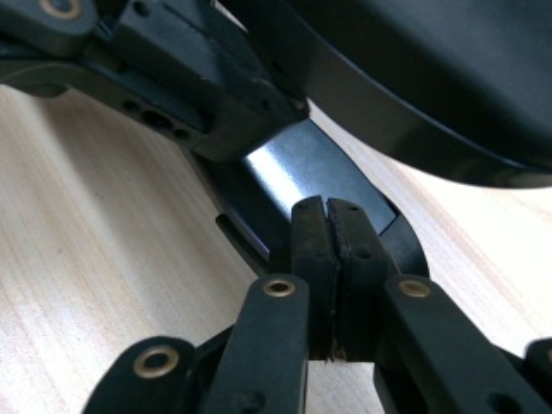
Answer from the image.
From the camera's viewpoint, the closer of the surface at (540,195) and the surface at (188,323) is the surface at (188,323).
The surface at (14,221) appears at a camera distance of 0.122 metres.
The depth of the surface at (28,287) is 0.114 metres.
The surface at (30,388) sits 0.103 metres from the camera.
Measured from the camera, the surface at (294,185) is 0.123 metres away.
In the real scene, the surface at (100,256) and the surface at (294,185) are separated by 0.066 metres, point to point.
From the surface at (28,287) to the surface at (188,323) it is 0.049 metres.
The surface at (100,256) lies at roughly 0.121 metres from the camera.
